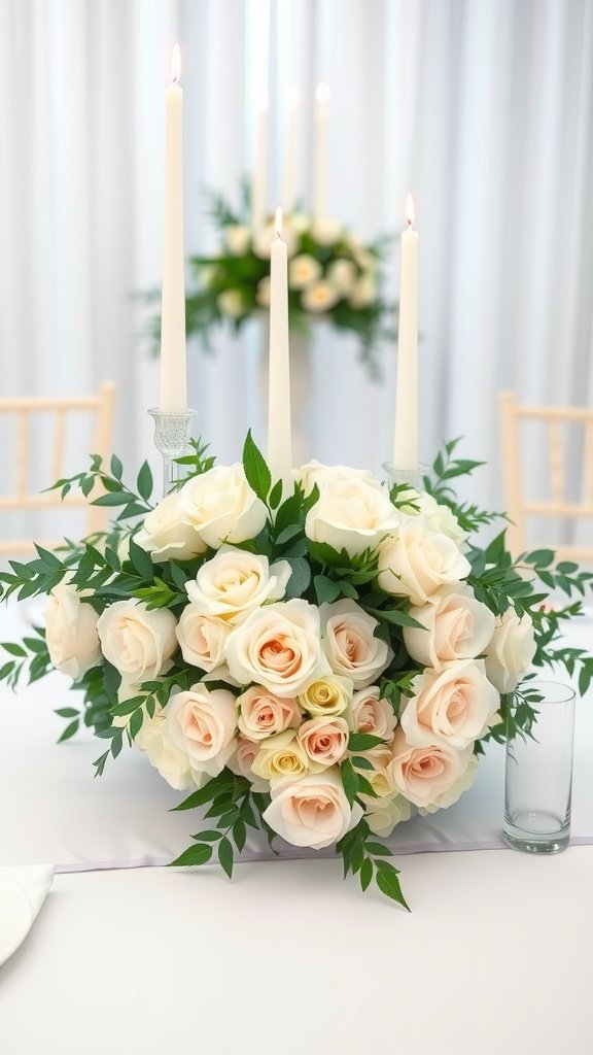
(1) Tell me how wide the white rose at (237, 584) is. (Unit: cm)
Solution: 8.2 centimetres
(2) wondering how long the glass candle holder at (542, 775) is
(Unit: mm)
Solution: 138 millimetres
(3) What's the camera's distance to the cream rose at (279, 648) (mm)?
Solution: 1317 millimetres
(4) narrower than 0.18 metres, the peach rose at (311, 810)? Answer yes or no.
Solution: yes
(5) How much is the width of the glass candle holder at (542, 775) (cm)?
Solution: 5.3 centimetres
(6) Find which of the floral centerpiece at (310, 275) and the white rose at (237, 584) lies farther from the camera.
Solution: the floral centerpiece
